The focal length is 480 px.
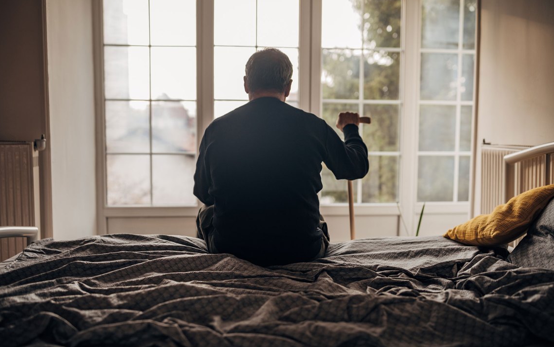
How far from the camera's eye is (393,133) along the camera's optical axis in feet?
12.8

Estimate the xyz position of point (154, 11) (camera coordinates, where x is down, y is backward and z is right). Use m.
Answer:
(-1.23, -3.68, -0.93)

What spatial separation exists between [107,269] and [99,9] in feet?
8.87

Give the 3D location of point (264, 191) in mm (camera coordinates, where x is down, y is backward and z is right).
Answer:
(60, -1636, -43)

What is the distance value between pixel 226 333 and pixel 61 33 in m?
2.60

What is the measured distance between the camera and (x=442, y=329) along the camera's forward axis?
1.16m

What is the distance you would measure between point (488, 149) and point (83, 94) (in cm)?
276

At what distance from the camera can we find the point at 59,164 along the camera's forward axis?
3.01m

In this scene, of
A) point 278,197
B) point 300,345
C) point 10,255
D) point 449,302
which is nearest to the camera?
point 300,345

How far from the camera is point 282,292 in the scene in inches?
52.8

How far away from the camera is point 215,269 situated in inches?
60.4

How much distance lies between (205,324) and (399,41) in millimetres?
3245

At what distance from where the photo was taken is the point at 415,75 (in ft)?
12.6

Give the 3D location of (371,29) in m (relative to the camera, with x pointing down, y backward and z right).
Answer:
(-1.14, -3.82, 0.75)

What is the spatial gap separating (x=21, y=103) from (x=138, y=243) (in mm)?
1542

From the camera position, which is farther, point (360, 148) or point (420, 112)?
point (420, 112)

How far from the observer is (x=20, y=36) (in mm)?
2793

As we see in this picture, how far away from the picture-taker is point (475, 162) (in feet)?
10.6

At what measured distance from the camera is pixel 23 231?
1.76 metres

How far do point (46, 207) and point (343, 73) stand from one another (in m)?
2.34

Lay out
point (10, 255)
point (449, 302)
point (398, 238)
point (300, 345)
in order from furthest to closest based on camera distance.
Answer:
point (10, 255), point (398, 238), point (449, 302), point (300, 345)

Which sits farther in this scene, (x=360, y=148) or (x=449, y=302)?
(x=360, y=148)

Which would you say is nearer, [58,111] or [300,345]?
[300,345]
